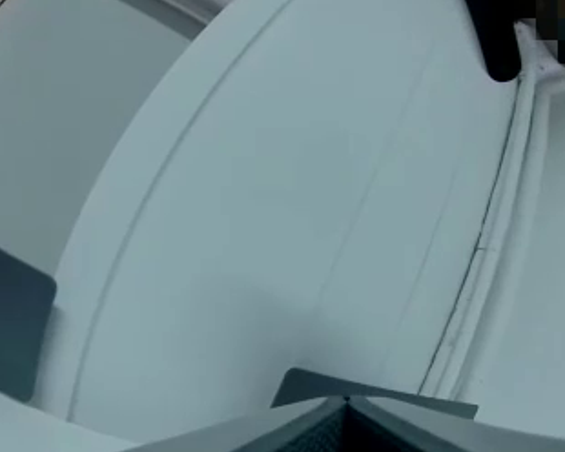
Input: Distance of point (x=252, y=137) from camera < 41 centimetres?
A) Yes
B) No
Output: B
